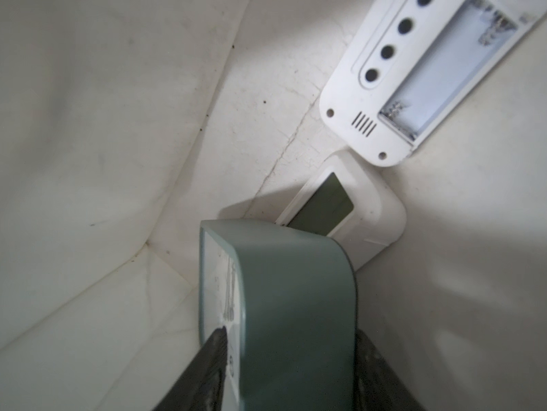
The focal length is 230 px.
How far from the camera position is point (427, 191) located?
9.5cm

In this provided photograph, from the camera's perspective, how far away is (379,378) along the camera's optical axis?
2.58 inches

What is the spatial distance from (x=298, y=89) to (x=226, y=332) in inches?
4.27

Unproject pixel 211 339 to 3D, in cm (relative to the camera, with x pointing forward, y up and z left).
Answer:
(8.6, -4.6, 2.3)

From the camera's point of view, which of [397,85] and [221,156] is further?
[221,156]

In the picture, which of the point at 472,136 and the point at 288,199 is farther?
the point at 288,199

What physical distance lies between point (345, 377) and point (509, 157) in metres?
0.089

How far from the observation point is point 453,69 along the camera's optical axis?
0.251 feet

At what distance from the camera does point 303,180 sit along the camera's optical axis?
131 mm

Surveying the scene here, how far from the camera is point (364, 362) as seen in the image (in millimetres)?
74

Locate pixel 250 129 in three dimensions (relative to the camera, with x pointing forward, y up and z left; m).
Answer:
(0.135, 0.041, 0.013)

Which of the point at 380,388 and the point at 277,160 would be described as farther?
the point at 277,160

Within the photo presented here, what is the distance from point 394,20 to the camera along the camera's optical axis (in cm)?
7.7

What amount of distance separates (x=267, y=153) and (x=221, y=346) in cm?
9.3

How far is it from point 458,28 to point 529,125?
37mm

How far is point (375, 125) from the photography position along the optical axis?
90 mm

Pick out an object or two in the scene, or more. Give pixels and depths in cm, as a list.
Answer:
- green alarm clock [285, 291]: 7.3 cm

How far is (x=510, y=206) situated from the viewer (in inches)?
2.91
